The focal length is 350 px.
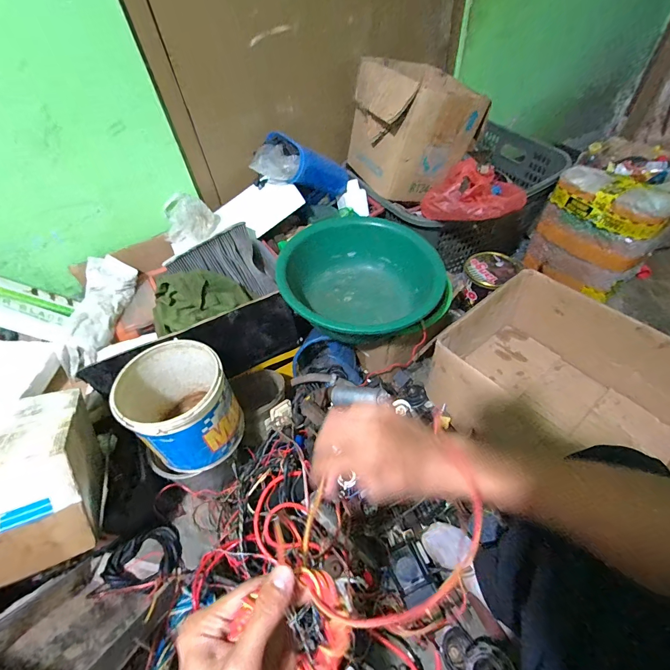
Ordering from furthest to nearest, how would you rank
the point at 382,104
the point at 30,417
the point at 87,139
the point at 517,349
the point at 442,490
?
the point at 517,349 → the point at 382,104 → the point at 87,139 → the point at 30,417 → the point at 442,490

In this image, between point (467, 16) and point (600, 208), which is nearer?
point (600, 208)

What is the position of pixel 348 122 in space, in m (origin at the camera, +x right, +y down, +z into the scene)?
(0.039, -0.602, 1.000)

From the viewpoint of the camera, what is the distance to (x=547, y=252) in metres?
1.059

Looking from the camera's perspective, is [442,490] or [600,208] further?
[600,208]

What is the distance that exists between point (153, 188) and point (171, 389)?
1.629 ft

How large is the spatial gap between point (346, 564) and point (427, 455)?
1.512 feet

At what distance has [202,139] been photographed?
0.863 metres

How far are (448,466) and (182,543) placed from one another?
2.306 ft

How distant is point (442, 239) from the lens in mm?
956

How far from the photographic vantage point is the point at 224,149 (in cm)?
90.8

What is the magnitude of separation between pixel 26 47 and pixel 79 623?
101.4 centimetres

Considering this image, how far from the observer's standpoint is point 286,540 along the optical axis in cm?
65.7

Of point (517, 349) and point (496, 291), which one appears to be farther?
point (517, 349)

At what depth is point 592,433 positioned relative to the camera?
2.692ft

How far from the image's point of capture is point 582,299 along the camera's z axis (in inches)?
32.22

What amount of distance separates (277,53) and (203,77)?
0.608 feet

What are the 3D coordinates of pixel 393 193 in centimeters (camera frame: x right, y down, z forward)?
(15.0, -36.4, 90.6)

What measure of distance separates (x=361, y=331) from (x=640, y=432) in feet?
2.325

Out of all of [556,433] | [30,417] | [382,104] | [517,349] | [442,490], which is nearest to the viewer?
[442,490]

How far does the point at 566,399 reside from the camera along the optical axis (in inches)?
34.26

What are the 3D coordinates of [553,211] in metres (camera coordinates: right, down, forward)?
(0.618, -0.349, 1.000)

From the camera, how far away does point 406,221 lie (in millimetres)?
890
